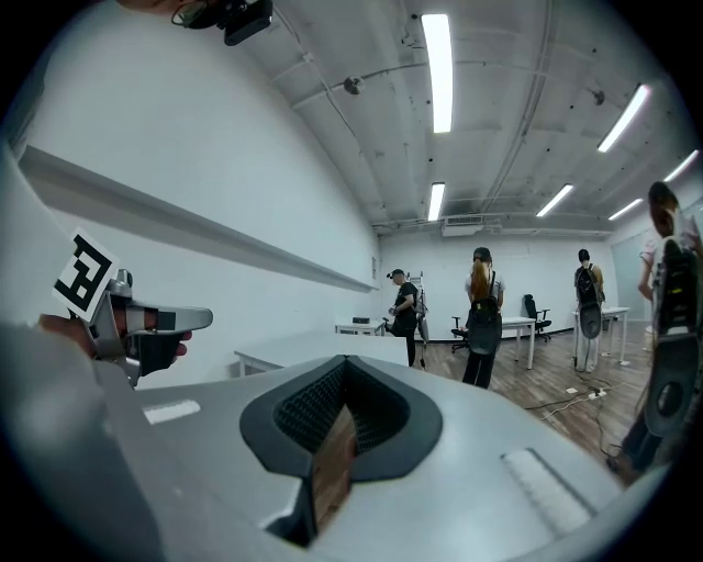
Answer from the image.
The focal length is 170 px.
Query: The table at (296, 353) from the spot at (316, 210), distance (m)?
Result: 1.439
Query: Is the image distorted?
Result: Yes, strong fisheye distortion
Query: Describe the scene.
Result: A wide-angle view shows a white-walled room with a wood-look floor and long ceiling lights. Several people stand around the room near white tables, some wearing gear on their backs. A gripper is in the foreground, and a hand holds another device at the left.
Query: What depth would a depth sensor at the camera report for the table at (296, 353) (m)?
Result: 0.917
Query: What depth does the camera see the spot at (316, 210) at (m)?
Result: 1.720
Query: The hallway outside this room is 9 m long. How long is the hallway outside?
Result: 9 m
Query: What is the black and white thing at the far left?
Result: A square printed marker
